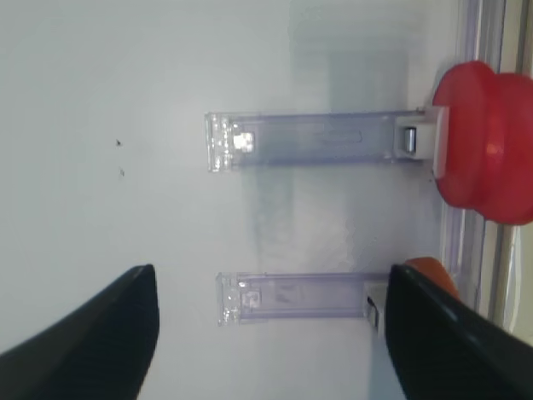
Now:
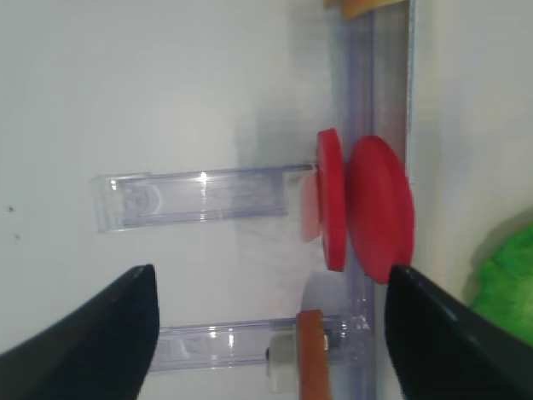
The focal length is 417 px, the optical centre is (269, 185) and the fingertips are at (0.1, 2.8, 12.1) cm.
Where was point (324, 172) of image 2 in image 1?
[474, 106]
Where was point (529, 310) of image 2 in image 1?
out of view
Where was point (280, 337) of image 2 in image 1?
[375, 288]
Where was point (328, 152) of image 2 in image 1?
[483, 83]
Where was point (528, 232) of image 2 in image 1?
out of view
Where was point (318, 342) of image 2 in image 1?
[448, 281]
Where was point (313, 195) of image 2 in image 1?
[446, 133]
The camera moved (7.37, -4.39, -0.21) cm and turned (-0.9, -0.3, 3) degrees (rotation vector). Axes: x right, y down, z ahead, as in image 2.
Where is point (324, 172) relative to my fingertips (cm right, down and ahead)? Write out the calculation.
Match in image 1: (474, 106)
Lens distortion: small
Corrected for the turn = (474, 106) rotated by (0.9, 0.3, -3) degrees = (473, 88)
Disparity in x = 473 - 324 = 149 px
Pixels from centre = 473 - 269 = 204 px
Depth = (focal length * move right - pixels from centre * move ahead) / disparity = (417 * 7.37 - 204 * (-0.21)) / 149 = (3073.29 - (-42.84)) / 149 = 3116.13 / 149 = 20.9 cm
Right of the camera = (x - centre x) * depth / focal length = (324 - 269) * 20.9 / 417 = 2.8 cm
Down from the camera = (y - centre y) * depth / focal length = (172 - 185) * 20.9 / 417 = -0.7 cm
From the fingertips = (right, down, depth) - fingertips = (2.8, -0.7, 20.9) - (0.1, 2.8, 12.1) = (2.7, -3.5, 8.8) cm
Would the fingertips close on that exact spot? no
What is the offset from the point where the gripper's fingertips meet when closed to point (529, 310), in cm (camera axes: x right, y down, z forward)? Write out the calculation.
Match in image 1: out of view, so can't triangulate
Depth ~ 27.4 cm
Right of the camera ~ 16.9 cm
Down from the camera ~ 8.1 cm
From the fingertips = (right, down, depth) - fingertips = (16.9, 8.1, 27.4) - (0.1, 2.8, 12.1) = (16.8, 5.3, 15.3) cm
Would the fingertips close on that exact spot? no
